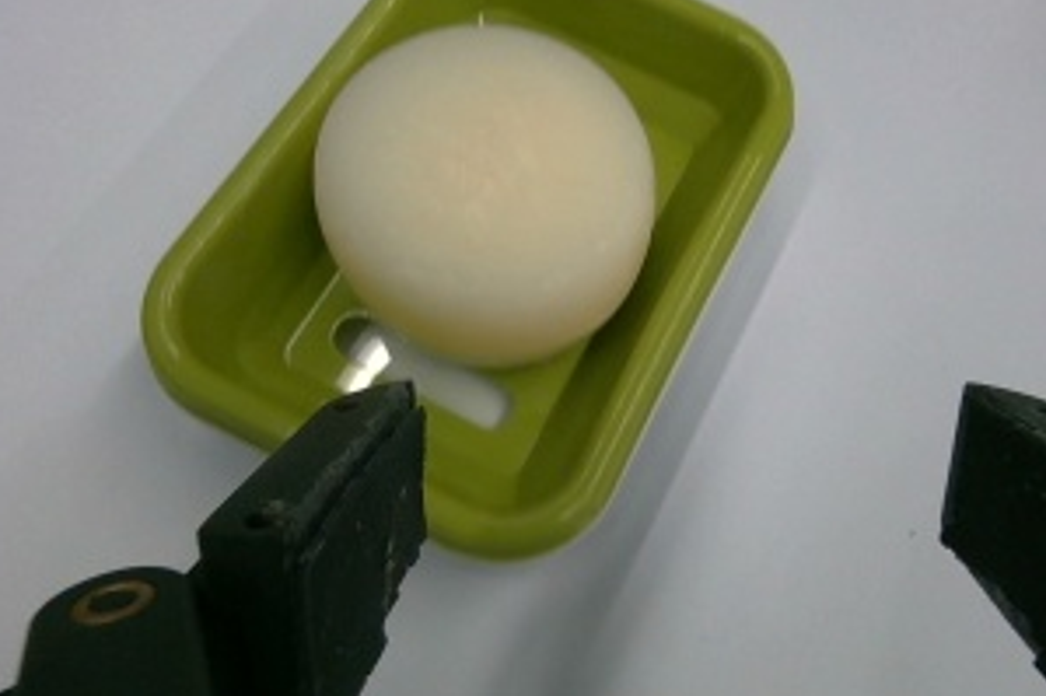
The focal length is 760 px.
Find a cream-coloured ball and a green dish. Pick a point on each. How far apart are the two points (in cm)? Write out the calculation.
Cream-coloured ball: pixel (481, 148), depth ≈ 14.3 cm
Green dish: pixel (250, 302), depth ≈ 15.4 cm
Gap across the image ≈ 5.6 cm
Depth gap = 15.4 − 14.3 = 1.1 cm
Distance = √(gap across the image² + depth gap²) = √(5.6² + 1.1²) = 5.7 cm
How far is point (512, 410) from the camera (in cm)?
16.6
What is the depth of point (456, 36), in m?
0.152
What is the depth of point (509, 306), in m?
0.140
